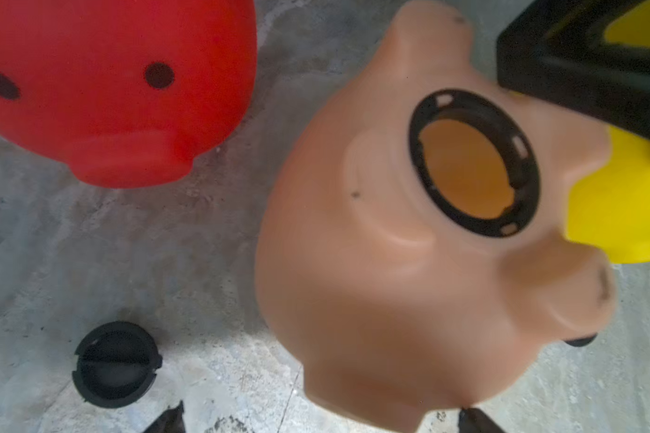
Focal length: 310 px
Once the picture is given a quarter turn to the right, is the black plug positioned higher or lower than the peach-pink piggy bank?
Higher
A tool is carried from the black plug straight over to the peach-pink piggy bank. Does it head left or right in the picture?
Right
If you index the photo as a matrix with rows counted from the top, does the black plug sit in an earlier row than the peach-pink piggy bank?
No
